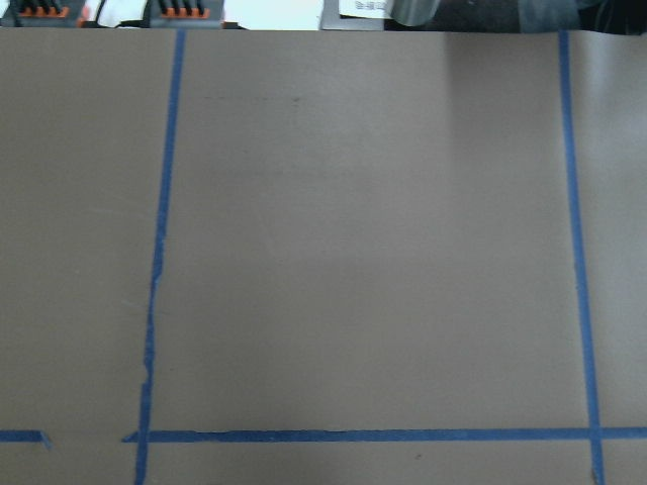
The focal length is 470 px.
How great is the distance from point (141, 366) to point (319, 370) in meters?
0.161

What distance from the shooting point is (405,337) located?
0.429 metres

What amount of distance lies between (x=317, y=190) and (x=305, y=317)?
0.405 feet

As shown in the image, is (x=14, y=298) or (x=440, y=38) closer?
(x=14, y=298)

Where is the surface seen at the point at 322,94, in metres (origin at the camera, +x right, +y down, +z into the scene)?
(-0.002, -0.149, 0.475)

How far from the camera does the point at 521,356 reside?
427 millimetres

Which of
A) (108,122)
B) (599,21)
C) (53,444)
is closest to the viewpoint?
(53,444)

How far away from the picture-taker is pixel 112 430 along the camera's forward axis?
411 millimetres

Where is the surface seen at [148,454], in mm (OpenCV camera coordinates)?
(-154, 186, 407)

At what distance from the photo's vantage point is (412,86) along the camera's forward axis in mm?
478

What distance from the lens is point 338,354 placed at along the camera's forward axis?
426 millimetres

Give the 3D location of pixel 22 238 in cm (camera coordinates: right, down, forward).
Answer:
(-28.7, -0.2, 44.3)

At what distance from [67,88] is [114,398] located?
310mm

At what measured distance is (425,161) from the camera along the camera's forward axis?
46.3cm

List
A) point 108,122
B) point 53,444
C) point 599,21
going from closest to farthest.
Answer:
point 53,444 < point 108,122 < point 599,21

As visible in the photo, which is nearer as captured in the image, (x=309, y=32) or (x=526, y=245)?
(x=526, y=245)

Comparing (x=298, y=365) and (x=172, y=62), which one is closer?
(x=298, y=365)

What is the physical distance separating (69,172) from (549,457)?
1.701ft

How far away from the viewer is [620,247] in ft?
1.471

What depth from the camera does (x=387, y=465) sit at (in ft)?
1.337

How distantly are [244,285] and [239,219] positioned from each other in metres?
0.064

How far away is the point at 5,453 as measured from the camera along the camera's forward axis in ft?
1.331

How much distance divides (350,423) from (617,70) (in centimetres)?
44.8
